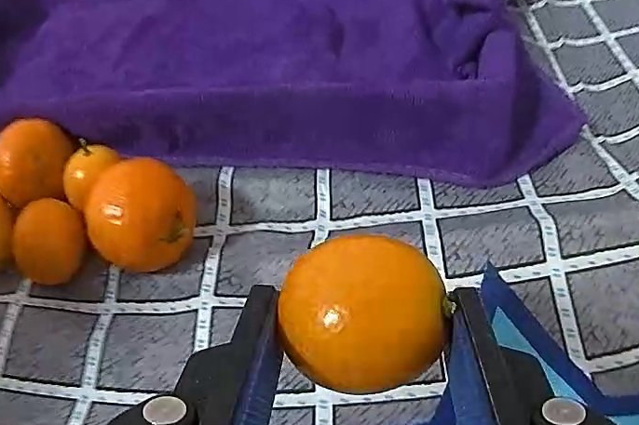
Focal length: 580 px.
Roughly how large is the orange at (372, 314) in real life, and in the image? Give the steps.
Physical size ~ 3.2 cm
Opposite edges: (278, 314), (447, 314)
Size in the image = 447 - 278 = 169 px
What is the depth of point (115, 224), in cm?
19.4
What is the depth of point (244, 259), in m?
0.214
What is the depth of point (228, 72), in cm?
29.8
